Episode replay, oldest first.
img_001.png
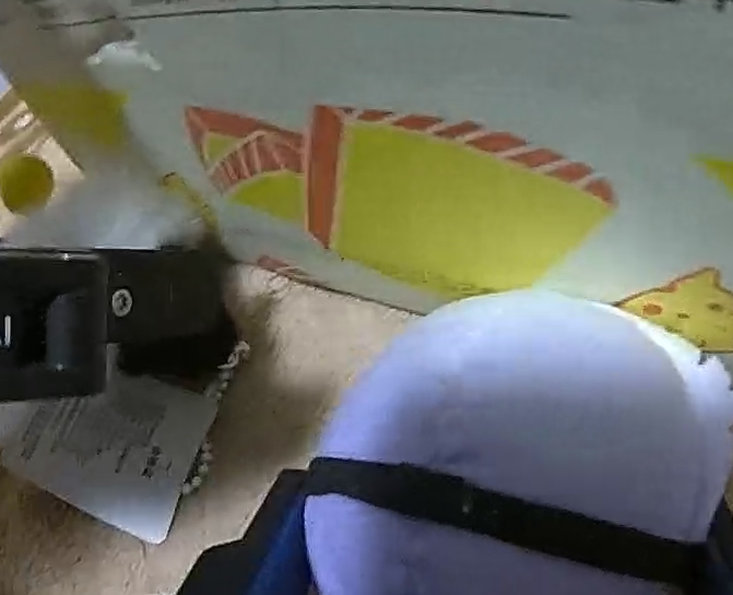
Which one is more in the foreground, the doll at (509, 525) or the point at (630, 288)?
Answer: the doll at (509, 525)
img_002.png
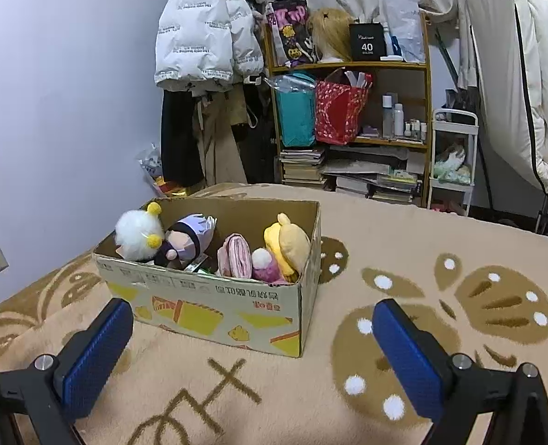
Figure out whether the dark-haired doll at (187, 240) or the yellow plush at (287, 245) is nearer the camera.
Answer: the yellow plush
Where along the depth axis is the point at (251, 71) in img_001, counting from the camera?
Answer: around 105 mm
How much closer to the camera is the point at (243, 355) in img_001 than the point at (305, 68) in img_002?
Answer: 904 mm
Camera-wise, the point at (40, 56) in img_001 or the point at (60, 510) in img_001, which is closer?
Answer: the point at (40, 56) in img_001
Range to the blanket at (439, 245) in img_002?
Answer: around 421 mm
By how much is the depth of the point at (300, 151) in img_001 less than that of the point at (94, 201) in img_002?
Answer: 1016 mm
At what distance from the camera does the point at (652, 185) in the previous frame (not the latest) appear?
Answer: around 83 mm
